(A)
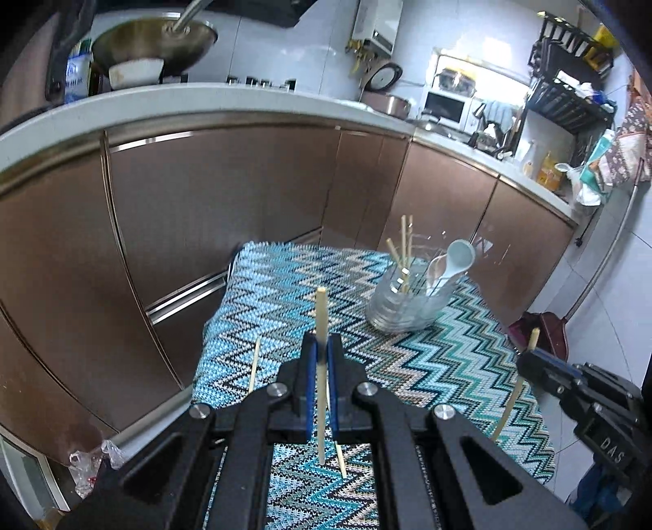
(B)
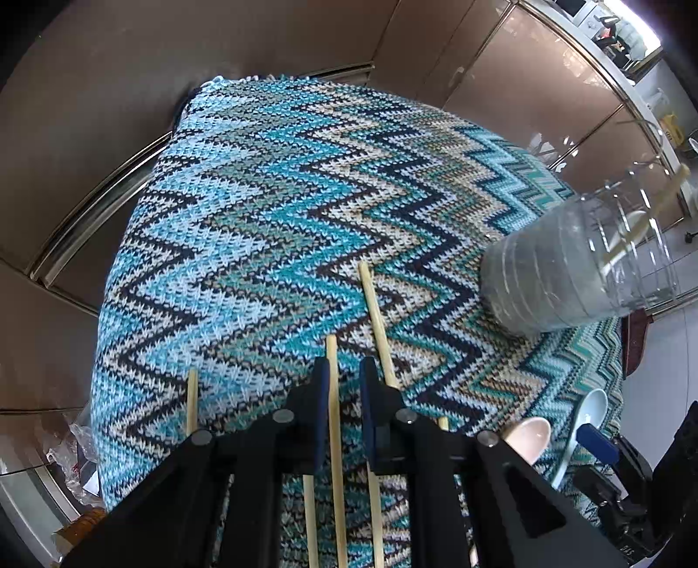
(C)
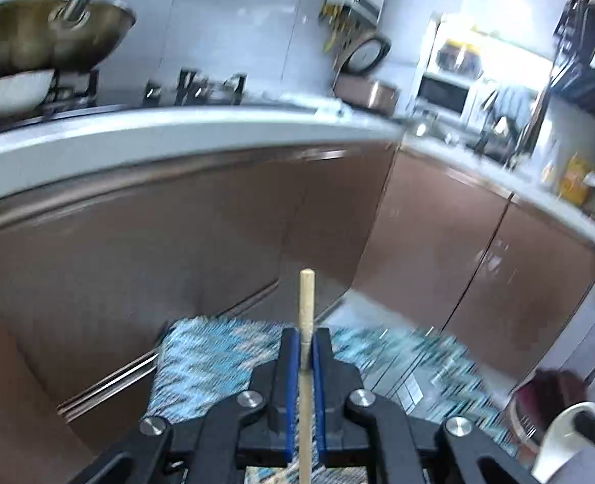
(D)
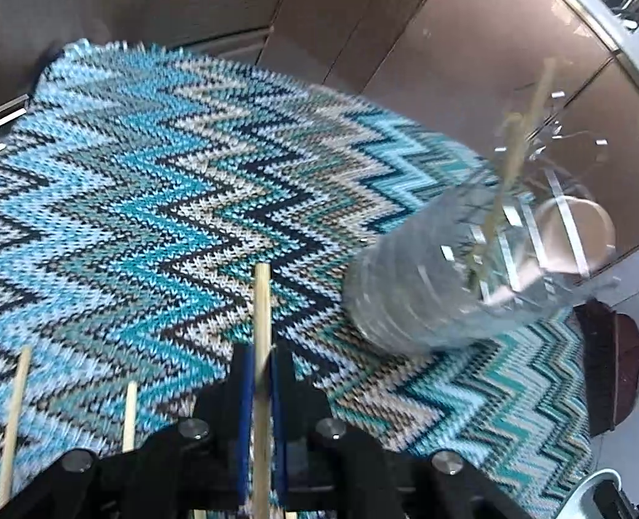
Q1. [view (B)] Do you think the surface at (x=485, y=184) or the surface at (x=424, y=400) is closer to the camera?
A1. the surface at (x=424, y=400)

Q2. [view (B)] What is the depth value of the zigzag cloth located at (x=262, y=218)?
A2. about 15.2 centimetres

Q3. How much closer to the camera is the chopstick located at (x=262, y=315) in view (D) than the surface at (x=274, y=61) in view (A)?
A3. 67.9 centimetres

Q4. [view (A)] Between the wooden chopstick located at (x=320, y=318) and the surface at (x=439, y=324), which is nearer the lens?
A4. the wooden chopstick located at (x=320, y=318)

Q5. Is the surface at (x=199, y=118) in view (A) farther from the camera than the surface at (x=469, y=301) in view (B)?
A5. yes

